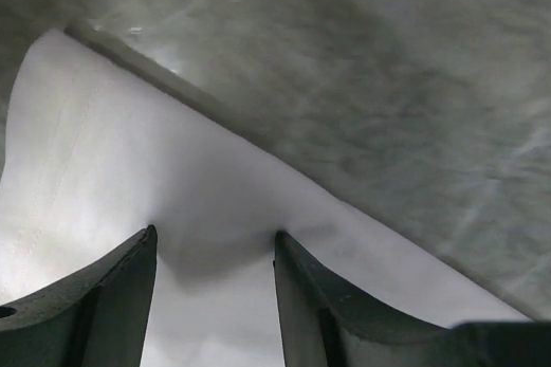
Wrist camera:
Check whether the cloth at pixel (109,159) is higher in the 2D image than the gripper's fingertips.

yes

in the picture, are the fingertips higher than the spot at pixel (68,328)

yes

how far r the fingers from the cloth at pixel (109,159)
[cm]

4.7 centimeters

